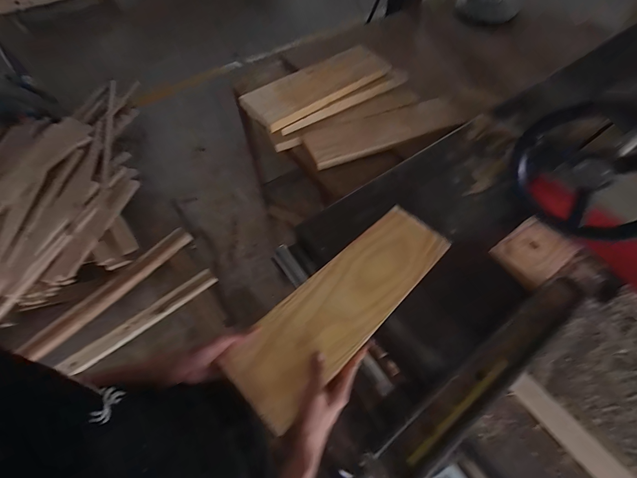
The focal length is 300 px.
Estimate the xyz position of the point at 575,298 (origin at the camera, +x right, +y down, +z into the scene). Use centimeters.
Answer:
(51.1, 11.9, 60.3)

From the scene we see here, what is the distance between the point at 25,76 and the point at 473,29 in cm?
228.6

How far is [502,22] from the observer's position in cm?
127.0

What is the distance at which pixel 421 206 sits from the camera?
0.756 m

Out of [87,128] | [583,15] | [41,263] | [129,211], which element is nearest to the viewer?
[583,15]

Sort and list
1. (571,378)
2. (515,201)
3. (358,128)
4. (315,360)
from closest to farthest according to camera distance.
(315,360) < (571,378) < (515,201) < (358,128)

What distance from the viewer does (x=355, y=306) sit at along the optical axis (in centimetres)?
55.7

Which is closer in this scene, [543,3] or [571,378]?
[571,378]

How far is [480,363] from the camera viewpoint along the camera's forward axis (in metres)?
0.537

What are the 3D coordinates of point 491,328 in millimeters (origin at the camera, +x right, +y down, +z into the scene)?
(318, 165, 557)

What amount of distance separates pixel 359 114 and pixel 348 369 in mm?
748

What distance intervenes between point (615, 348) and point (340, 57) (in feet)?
3.336

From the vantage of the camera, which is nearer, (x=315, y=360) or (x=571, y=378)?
(x=315, y=360)

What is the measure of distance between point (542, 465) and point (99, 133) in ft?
6.714

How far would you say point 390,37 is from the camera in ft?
4.714

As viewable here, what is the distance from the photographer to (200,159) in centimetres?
197.0

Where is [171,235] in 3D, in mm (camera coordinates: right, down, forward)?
(-721, -16, 1486)

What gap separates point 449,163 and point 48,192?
5.468 ft

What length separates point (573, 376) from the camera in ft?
1.801

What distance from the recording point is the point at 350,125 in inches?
36.41

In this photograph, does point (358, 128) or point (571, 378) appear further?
point (358, 128)

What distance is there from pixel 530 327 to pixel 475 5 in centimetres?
135.1

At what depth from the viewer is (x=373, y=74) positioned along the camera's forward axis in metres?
0.956
